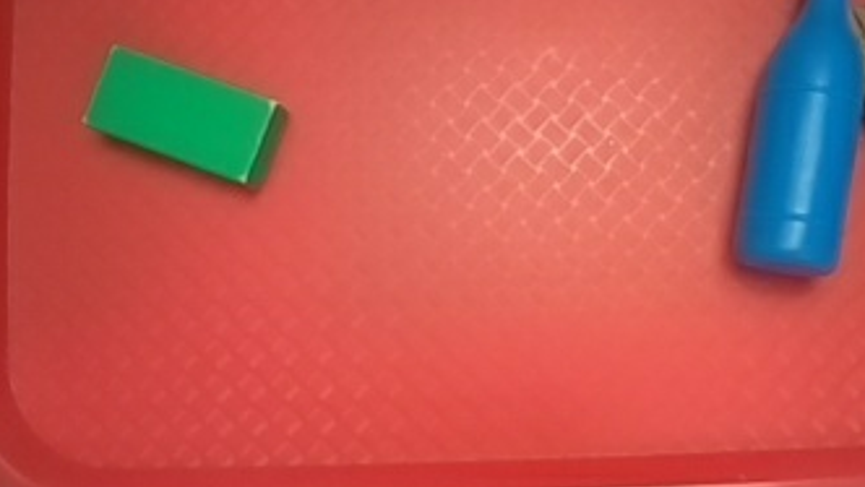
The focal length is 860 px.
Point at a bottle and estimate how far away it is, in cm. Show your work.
Location: (806, 128)
Endpoints: (760, 97), (860, 112)
Apparent span = sqrt((860 - 760)^2 + (112 - 97)^2) = 101 px
Real span: about 3.2 cm
Distance from the camera = focal length * real span / apparent span = 860 * 3.2 / 101 = 27.2 cm
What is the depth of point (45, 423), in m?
0.284
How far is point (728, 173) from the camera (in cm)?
29.3
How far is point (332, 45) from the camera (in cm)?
29.2
